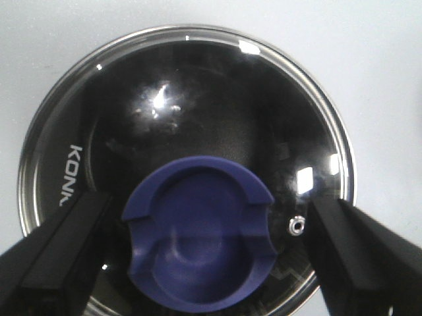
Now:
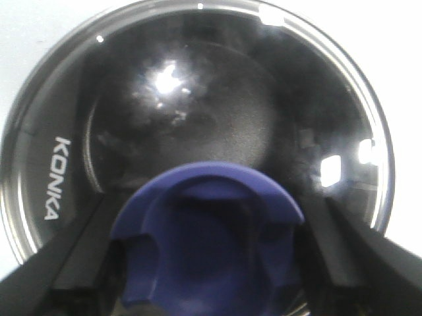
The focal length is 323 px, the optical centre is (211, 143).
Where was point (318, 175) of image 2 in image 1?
[295, 184]
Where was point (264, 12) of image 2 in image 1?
[241, 45]
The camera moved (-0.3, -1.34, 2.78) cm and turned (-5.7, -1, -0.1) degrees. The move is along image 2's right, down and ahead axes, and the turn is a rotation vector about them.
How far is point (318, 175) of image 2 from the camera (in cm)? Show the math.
Match in image 1: (295, 184)
Lens distortion: small
Corrected for the turn = (295, 184) rotated by (5.7, 1, 0.1) degrees = (300, 152)
Parallax in y = 152 - 175 = -23 px
Pixels from centre = 152 - 143 = 9 px
Depth = (focal length * move down - pixels from centre * move ahead) / parallax = (323 * (-1.34) - 9 * 2.78) / (-23) = (-432.82 - 25.02) / (-23) = -457.84 / (-23) = 19.9 cm
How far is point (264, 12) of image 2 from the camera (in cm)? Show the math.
Match in image 1: (241, 45)
Lens distortion: small
Corrected for the turn = (241, 45) rotated by (5.7, 1, 0.1) degrees = (248, 9)
Parallax in x = 248 - 264 = -16 px
Pixels from centre = 248 - 211 = 37 px
Depth = (focal length * move right - pixels from centre * move ahead) / parallax = (323 * (-0.3) - 37 * 2.78) / (-16) = (-96.9 - 102.86) / (-16) = -199.76 / (-16) = 12.5 cm
